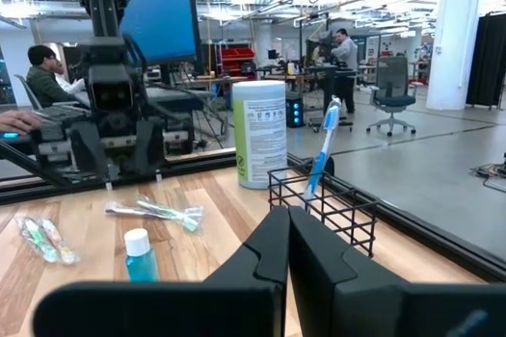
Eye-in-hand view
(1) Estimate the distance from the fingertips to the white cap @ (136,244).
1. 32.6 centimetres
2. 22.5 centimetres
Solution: 2. 22.5 centimetres
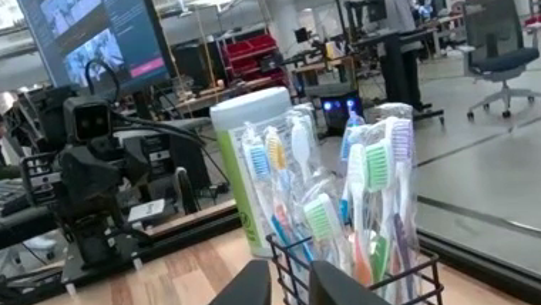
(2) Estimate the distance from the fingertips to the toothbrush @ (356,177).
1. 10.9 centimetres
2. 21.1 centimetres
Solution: 2. 21.1 centimetres
